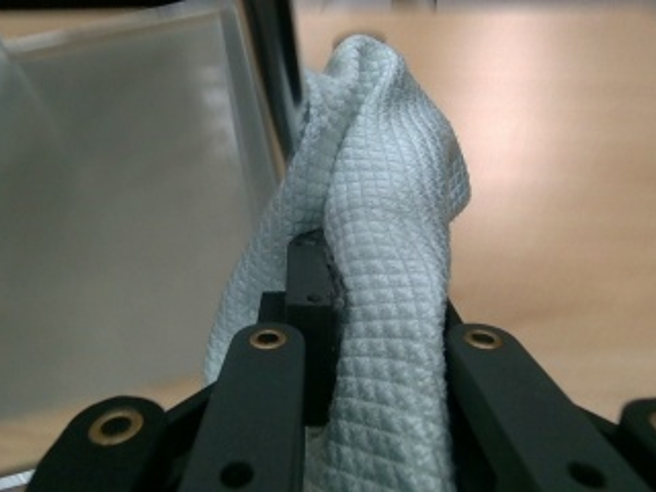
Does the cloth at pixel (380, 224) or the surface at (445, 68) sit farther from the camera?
The more distant is the surface at (445, 68).
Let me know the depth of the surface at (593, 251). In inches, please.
I'd say 9.1 inches.
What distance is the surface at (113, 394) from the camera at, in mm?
Roughly 202 millimeters from the viewpoint.
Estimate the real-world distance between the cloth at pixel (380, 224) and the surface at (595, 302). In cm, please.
Best guess: 17.0 centimeters.
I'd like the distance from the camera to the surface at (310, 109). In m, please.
0.100 meters, roughly.
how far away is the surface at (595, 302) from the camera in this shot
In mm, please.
Close to 211 millimeters.
